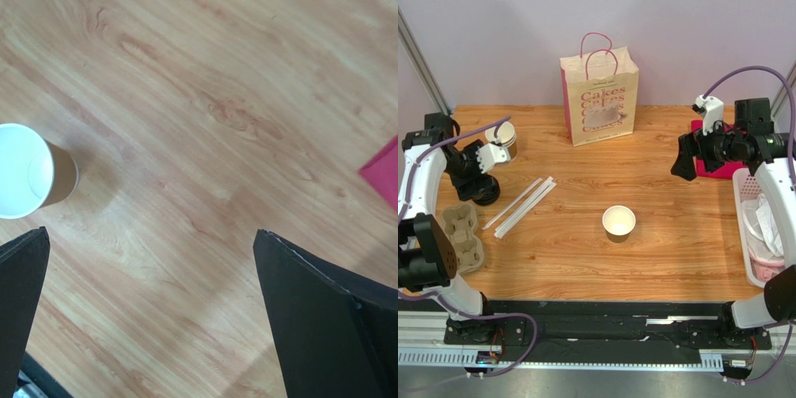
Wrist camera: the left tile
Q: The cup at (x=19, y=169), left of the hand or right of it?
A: left
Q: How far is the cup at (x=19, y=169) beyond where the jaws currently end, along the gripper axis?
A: 193 millimeters
